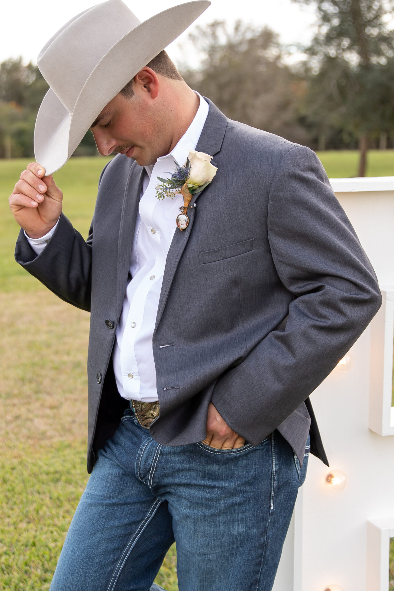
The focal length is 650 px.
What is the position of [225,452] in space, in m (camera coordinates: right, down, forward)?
(0.07, 0.42, 1.73)

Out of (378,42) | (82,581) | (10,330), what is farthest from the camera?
(378,42)

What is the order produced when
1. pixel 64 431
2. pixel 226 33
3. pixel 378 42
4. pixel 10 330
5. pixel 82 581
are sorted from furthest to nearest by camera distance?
pixel 226 33
pixel 378 42
pixel 10 330
pixel 64 431
pixel 82 581

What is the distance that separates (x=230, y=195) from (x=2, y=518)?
2.61m

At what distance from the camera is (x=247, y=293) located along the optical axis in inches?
65.7

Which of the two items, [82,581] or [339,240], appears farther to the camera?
[82,581]

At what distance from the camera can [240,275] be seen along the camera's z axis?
64.9 inches

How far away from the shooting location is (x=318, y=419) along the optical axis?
2.20 m

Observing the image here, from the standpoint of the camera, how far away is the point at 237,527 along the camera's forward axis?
5.72ft

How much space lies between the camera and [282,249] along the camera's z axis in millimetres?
1579

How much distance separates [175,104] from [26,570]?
2.36m

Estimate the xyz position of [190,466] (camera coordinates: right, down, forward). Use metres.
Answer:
(-0.02, 0.47, 1.77)

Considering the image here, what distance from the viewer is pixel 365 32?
21.8 m

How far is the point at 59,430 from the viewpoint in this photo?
4.61 m

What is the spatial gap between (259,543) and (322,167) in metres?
1.01

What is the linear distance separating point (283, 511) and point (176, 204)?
2.94ft

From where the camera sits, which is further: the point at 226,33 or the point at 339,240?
the point at 226,33

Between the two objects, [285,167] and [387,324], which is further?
[387,324]

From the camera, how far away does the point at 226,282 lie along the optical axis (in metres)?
1.65

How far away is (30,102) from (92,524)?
2088 inches

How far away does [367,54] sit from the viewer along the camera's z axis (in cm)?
2184

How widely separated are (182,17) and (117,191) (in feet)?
2.01

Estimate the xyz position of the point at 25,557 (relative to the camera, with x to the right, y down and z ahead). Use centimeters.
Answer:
(-83, 127, 315)
